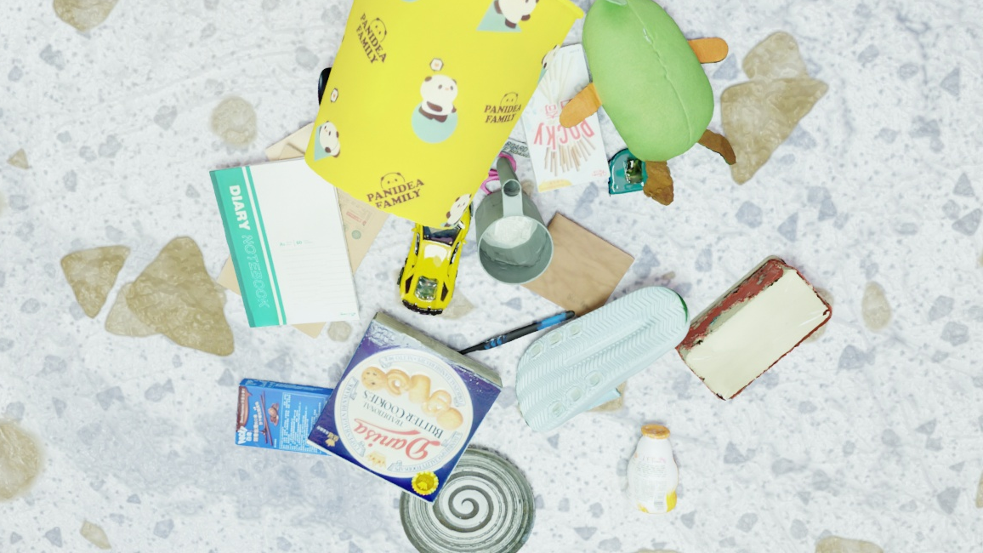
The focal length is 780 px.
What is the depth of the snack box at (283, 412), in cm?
101.2
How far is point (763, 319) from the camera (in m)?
0.887
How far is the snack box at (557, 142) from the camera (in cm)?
90.0
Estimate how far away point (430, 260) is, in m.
0.926
